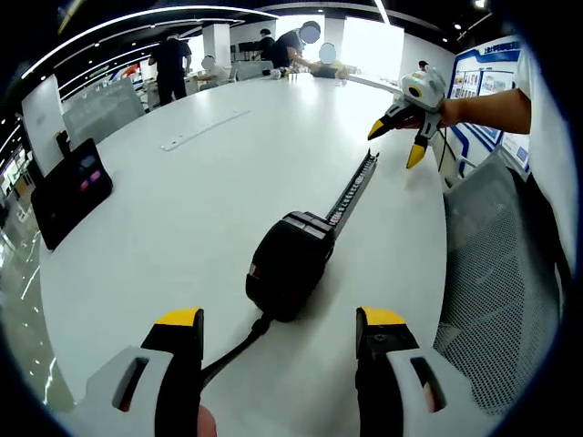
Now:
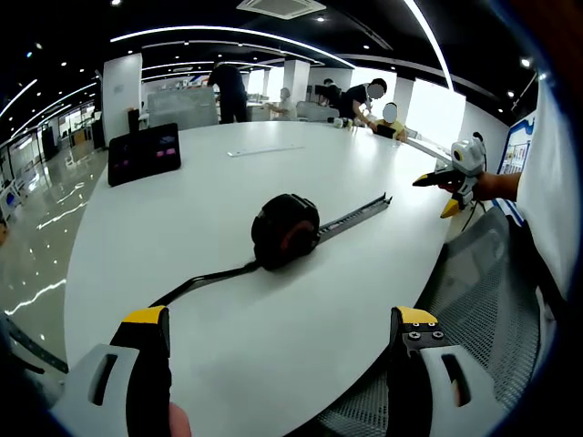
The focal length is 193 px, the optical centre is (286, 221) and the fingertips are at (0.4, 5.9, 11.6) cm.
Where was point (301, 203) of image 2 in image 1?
[313, 231]
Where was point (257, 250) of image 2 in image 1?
[261, 307]
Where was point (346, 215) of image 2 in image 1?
[342, 195]
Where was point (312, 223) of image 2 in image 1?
[329, 249]
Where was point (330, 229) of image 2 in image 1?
[333, 224]
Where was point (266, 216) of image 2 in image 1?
[262, 272]
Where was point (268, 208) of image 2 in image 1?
[262, 256]
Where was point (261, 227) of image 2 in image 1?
[260, 284]
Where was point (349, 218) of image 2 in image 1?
[346, 198]
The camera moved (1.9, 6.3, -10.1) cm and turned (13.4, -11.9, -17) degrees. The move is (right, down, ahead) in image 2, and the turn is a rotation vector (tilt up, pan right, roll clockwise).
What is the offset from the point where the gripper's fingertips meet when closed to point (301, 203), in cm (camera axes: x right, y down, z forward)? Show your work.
In image 1: (313, 231)
Lens distortion: small
With the camera's turn undone = (313, 231) rotated by (-13.4, 11.9, 17) degrees = (346, 294)
Shift in y = 294 − 203 = 91 px
Pixels from centre = 294 − 221 = 73 px
Depth = (focal length × move down − pixels from centre × move ahead) / shift = (193 × 6.3 − 73 × (-10.1)) / 91 = (1215.9 − (-737.3)) / 91 = 1953.2 / 91 = 21.5 cm
Right of the camera = (x − centre x) × depth / focal length = (301 − 286) × 21.5 / 193 = 1.7 cm
Down from the camera = (y − centre y) × depth / focal length = (203 − 221) × 21.5 / 193 = -2.0 cm
From the fingertips = (right, down, depth) − fingertips = (1.7, -2.0, 21.5) − (0.4, 5.9, 11.6) = (1.3, -7.9, 9.9) cm
Between the fingers? no
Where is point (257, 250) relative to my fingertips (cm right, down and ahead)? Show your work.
In image 1: (261, 307)
Lens distortion: small
With the camera's turn undone = (261, 307) rotated by (-13.4, 11.9, 17) degrees = (266, 358)
Shift in y = 358 − 250 = 108 px
Pixels from centre = 358 − 221 = 137 px
Depth = (focal length × move down − pixels from centre × move ahead) / shift = (193 × 6.3 − 137 × (-10.1)) / 108 = (1215.9 − (-1383.7)) / 108 = 2599.6 / 108 = 24.1 cm
Right of the camera = (x − centre x) × depth / focal length = (257 − 286) × 24.1 / 193 = -3.6 cm
Down from the camera = (y − centre y) × depth / focal length = (250 − 221) × 24.1 / 193 = 3.6 cm
From the fingertips = (right, down, depth) − fingertips = (-3.6, 3.6, 24.1) − (0.4, 5.9, 11.6) = (-4.0, -2.3, 12.5) cm
Between the fingers? no
